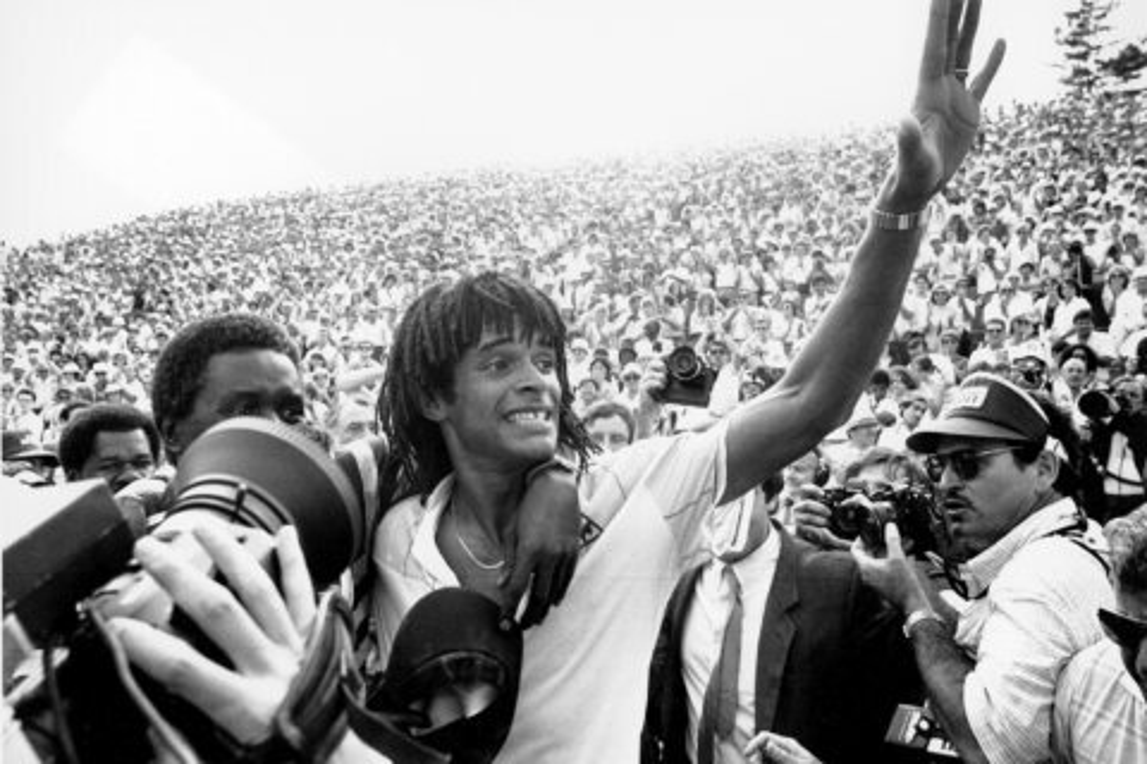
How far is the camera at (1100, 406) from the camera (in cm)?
684.4
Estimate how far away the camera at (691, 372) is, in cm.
295.7
